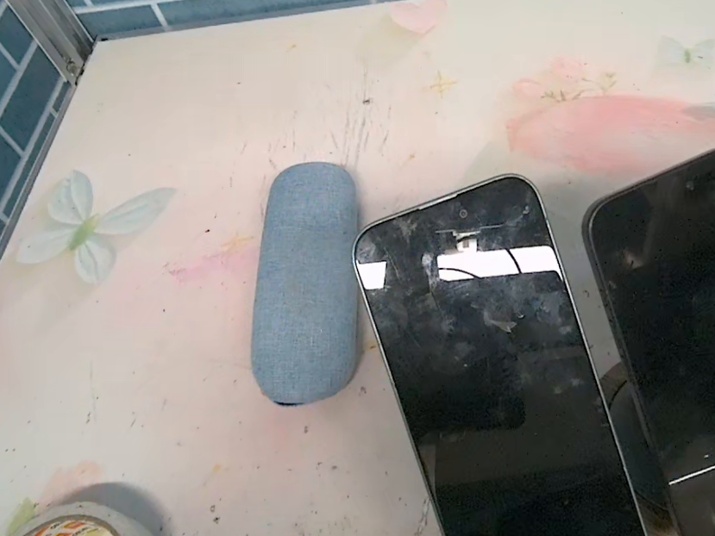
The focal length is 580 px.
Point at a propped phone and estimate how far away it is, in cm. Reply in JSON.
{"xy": [455, 264], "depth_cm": 20.7}
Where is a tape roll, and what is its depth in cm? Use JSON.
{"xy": [53, 532], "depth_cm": 30.2}
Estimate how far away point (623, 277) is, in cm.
21.9
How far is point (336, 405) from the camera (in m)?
0.338
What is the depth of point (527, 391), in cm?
20.9
